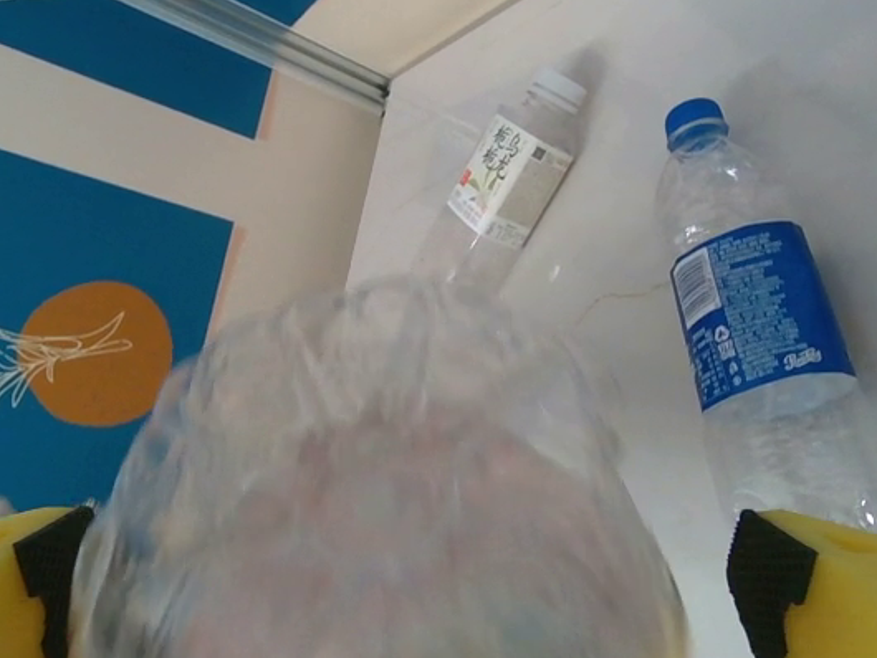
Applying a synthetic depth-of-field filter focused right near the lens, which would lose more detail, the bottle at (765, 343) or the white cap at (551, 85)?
The white cap.
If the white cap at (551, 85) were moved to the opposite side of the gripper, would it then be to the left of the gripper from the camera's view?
Yes.
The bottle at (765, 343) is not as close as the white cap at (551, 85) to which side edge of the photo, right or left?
Left.
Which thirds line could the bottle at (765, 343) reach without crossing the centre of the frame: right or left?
Right.
